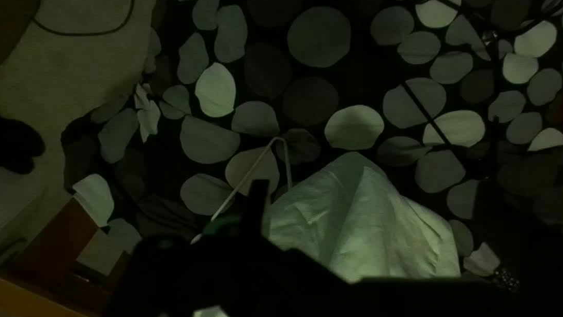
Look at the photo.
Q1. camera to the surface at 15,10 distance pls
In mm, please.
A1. 1154 mm

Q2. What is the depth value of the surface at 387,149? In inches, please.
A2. 22.9 in

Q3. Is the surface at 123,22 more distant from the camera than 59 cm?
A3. Yes

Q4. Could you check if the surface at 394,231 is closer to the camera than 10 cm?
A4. No

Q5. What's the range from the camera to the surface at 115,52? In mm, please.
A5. 1294 mm

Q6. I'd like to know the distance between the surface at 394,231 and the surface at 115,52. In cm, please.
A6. 122.7 cm

